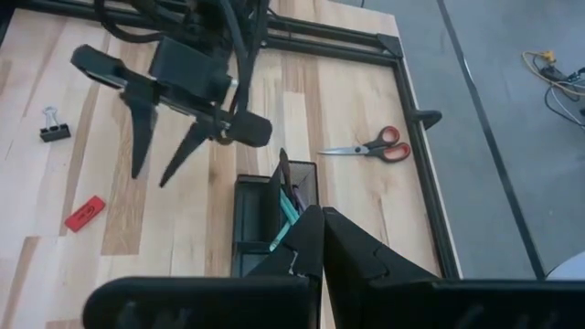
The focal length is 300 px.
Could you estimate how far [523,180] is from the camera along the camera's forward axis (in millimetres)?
1917

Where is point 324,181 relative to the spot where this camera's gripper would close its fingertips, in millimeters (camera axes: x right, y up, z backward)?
(43, -9, -415)

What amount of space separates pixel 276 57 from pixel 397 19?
6.572ft

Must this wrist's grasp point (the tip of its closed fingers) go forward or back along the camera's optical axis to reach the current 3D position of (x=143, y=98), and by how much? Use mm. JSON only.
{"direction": "forward", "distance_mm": 157}

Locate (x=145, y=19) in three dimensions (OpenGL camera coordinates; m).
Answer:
(-0.265, 0.263, -0.529)

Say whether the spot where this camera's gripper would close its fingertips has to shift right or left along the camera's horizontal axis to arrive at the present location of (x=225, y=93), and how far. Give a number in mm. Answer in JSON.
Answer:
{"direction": "left", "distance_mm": 69}

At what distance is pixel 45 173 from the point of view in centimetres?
40.7

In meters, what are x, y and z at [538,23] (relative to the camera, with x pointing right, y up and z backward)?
(2.296, 1.332, -2.751)

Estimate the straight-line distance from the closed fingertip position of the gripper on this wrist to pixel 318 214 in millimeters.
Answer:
12

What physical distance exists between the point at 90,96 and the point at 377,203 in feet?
1.677

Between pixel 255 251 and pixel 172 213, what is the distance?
0.440 ft

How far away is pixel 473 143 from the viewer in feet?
6.323

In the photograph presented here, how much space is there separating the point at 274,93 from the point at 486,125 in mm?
2006

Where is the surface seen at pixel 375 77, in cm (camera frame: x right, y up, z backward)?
(18.2, 19.7, -65.9)

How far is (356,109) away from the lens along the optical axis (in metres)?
0.609

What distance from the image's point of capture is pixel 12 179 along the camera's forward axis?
39.3cm

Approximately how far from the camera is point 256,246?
0.419 m

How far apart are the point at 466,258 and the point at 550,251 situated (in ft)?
2.048

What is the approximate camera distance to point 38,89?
17.62 inches

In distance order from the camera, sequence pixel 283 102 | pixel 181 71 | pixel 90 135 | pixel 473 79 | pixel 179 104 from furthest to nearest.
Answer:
pixel 473 79, pixel 283 102, pixel 90 135, pixel 179 104, pixel 181 71

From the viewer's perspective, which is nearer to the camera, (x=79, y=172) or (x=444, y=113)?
(x=79, y=172)

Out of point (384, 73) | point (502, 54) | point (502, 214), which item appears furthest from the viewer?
point (502, 54)

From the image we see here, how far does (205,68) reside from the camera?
23.7cm

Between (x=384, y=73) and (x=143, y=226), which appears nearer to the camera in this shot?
(x=143, y=226)

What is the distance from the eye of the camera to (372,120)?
610 mm

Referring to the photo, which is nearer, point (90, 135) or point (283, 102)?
point (90, 135)
